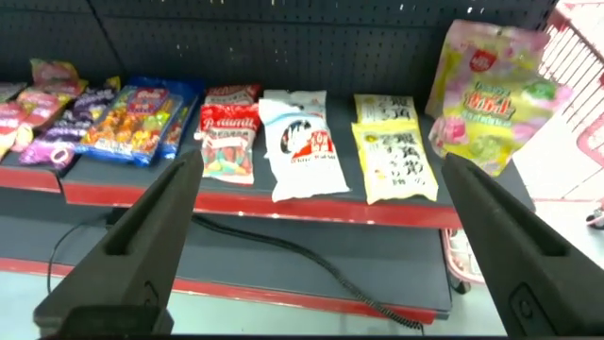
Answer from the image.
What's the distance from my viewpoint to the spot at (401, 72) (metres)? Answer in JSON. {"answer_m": 0.660}
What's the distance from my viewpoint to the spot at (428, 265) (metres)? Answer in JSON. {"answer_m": 0.878}
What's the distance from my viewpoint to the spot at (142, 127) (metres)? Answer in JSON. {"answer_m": 0.614}
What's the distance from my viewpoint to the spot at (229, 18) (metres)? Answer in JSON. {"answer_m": 0.612}
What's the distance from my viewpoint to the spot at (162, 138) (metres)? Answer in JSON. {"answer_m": 0.607}
